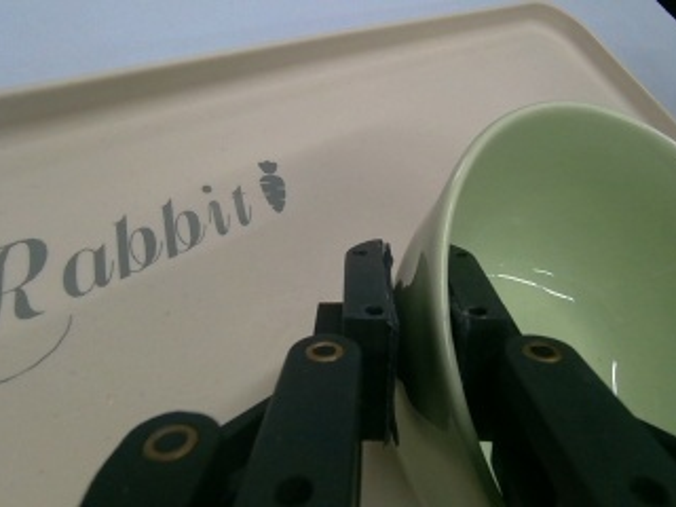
How far is the surface at x=529, y=400 from me, looking through this camera in millimeters? Format: JSON

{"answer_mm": 59}

What distance is the glossy bowl located at x=628, y=263 from the camera at in millimeters? Format: JSON

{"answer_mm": 142}

How much distance separates the camera from the matte tray located at x=123, y=127 in millimeters? Format: JSON

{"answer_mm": 144}

How far off is the surface at x=252, y=252 from whoever took this picture in millimeters? Format: JSON

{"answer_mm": 140}

camera to the surface at x=250, y=381 longer than camera to the surface at x=579, y=43? Format: JSON

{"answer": false}

